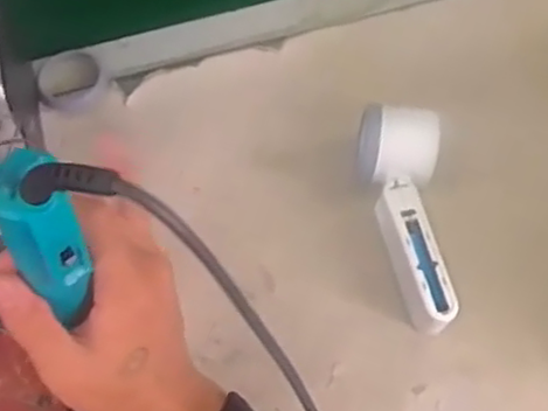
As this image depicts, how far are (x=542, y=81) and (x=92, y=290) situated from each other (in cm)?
41.0

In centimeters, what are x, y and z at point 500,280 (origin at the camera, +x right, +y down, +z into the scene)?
(15.4, 5.1, 54.1)

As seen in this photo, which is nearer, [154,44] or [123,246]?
[123,246]

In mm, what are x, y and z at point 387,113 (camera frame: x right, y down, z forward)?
(79, -66, 549)

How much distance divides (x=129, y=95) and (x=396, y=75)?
21.0 cm

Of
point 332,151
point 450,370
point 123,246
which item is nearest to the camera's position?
point 123,246

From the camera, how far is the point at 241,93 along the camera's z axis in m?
0.606

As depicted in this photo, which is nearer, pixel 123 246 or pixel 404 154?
pixel 123 246

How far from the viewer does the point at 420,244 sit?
0.517 m

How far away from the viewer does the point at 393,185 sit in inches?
21.12

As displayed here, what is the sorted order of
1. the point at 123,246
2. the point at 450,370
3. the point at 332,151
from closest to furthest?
the point at 123,246 → the point at 450,370 → the point at 332,151

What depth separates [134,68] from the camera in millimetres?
608

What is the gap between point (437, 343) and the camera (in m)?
0.526

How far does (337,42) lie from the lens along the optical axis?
0.617 meters

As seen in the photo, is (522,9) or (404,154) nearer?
(404,154)

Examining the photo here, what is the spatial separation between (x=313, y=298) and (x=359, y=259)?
0.144 feet

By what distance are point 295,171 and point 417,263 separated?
0.411 ft

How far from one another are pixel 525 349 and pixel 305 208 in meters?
0.177

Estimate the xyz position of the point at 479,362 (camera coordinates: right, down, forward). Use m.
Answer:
(0.134, 0.103, 0.520)

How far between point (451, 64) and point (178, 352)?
33.5 cm

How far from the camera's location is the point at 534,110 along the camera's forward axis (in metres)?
0.606

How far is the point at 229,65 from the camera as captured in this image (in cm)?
61.3

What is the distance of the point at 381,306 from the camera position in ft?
1.776
